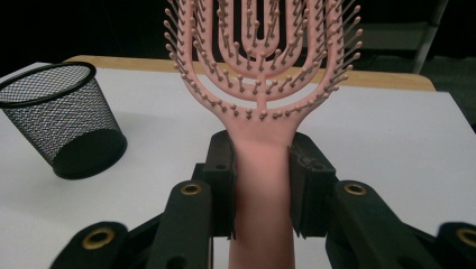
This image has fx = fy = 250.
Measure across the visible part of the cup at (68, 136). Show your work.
Real span ≈ 12.5 cm
Edge pixels: (38, 67), (86, 176)
Span in pixels = √((86 - 38)² + (176 - 67)²) = 119 px
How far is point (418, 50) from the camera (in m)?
1.410
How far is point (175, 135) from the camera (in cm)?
31.1
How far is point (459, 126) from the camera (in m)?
0.273
